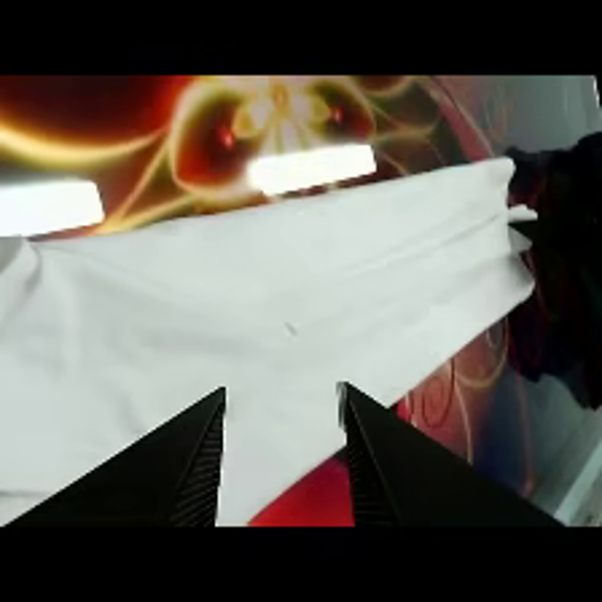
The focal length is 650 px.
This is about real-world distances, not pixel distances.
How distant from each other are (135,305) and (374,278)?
0.23 metres

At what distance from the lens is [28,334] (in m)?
0.29

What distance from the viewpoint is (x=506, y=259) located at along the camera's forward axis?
71.4 cm

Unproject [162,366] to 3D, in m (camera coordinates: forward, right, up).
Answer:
(0.355, -0.065, -0.031)

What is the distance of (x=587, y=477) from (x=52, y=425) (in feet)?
2.69

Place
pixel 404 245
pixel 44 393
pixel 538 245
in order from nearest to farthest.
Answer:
pixel 44 393 < pixel 404 245 < pixel 538 245

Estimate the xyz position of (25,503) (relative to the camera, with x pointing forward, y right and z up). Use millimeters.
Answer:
(293, -116, -88)

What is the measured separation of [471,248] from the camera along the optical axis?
25.79 inches

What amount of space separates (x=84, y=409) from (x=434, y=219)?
15.50 inches

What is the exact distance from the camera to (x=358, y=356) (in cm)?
49.6

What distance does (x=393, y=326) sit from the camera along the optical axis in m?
0.53

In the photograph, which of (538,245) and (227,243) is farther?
(538,245)

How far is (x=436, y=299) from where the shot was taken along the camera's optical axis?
59.3 centimetres

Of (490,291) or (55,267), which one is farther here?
(490,291)

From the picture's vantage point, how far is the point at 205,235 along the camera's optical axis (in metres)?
0.39

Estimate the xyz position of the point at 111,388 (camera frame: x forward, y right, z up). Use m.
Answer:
(0.328, -0.086, -0.039)

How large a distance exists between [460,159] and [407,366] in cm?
24.6

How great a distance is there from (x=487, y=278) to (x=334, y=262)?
0.878 feet

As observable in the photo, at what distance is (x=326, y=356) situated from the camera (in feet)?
1.52

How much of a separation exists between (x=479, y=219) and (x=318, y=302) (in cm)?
29.4

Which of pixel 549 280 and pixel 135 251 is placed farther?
pixel 549 280

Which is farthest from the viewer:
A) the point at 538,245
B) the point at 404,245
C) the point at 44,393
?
the point at 538,245

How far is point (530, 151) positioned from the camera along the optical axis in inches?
31.68
